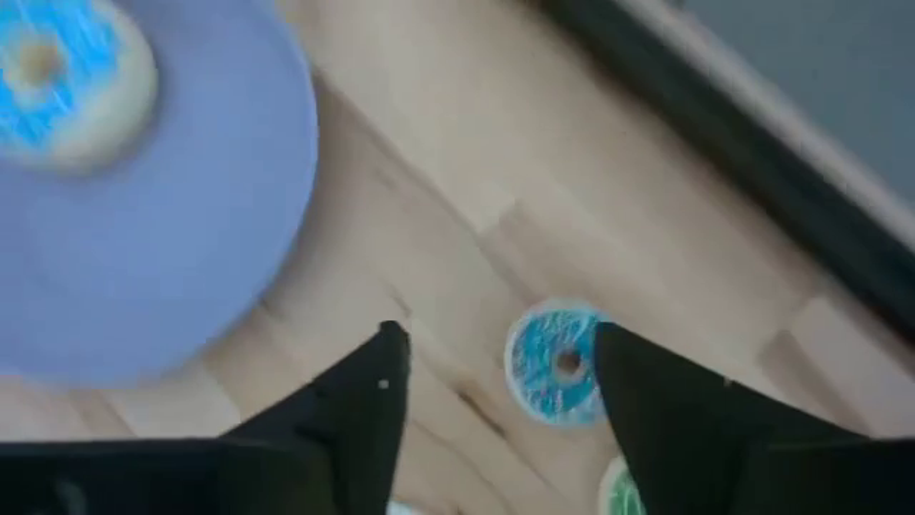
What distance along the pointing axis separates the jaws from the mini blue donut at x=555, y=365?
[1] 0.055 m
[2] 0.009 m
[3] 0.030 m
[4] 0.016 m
[1] 0.055 m
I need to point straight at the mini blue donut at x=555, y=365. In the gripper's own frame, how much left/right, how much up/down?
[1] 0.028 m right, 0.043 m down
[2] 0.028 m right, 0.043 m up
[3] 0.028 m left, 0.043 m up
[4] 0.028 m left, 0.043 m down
[1] 0.028 m right, 0.043 m down
